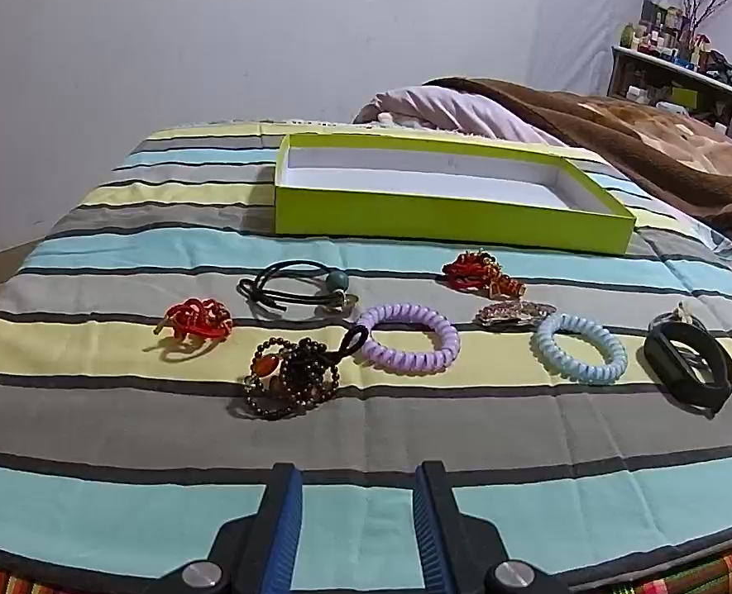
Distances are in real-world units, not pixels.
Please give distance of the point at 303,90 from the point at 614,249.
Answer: Around 130.9 centimetres.
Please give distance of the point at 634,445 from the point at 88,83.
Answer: Around 139.4 centimetres.
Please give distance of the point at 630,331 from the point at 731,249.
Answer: Around 40.6 centimetres.
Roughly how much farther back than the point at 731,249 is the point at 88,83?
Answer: Around 57.3 centimetres.
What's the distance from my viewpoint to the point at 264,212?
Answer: Around 37.6 centimetres.
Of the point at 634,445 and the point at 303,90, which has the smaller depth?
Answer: The point at 634,445.
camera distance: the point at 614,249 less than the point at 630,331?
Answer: No.
